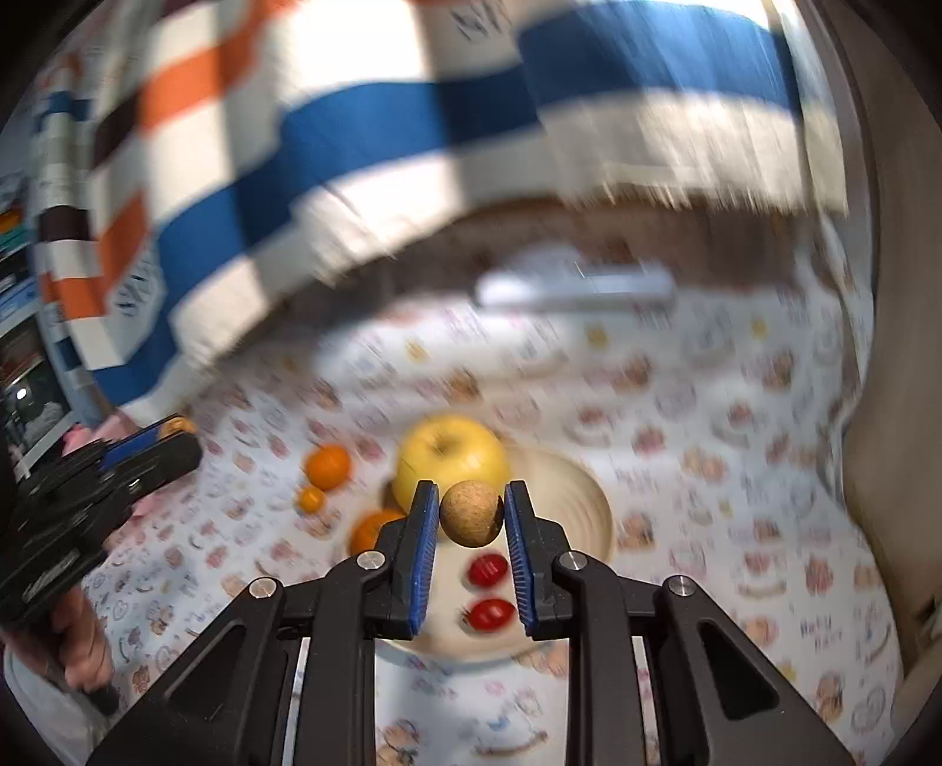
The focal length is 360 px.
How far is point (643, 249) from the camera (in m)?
0.295
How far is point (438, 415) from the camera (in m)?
0.306
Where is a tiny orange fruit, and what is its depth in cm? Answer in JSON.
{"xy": [328, 464], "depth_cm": 32.7}
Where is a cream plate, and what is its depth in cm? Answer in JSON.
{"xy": [567, 495], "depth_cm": 27.0}
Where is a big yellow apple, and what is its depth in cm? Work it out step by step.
Pixel: (446, 451)
Opposite edges: (397, 468), (503, 448)
Apparent span = sqrt((503 - 397)^2 + (468 - 448)^2) = 108 px
Physical span: about 7.5 cm
Depth = focal length * physical span / apparent span = 360 * 7.5 / 108 = 25.0 cm
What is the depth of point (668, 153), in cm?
12.5
